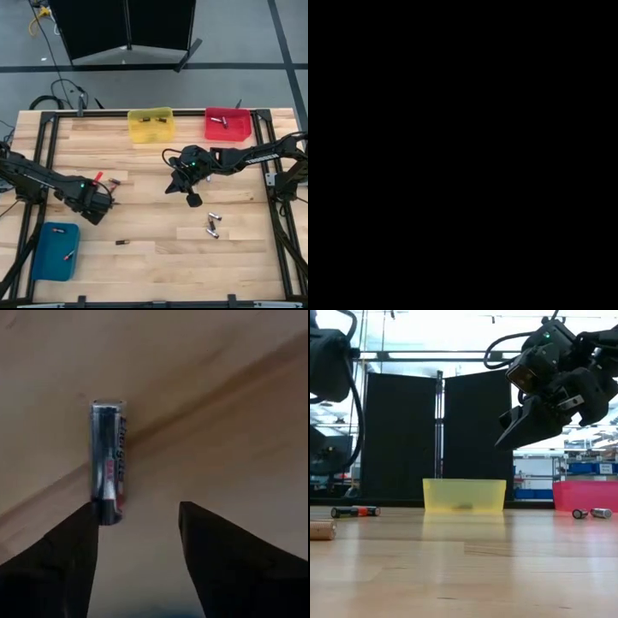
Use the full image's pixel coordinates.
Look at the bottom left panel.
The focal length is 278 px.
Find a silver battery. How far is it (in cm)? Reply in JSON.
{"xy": [108, 460], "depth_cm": 10.3}
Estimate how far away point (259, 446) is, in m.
0.105
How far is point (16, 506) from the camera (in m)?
0.128
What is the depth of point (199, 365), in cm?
9.7
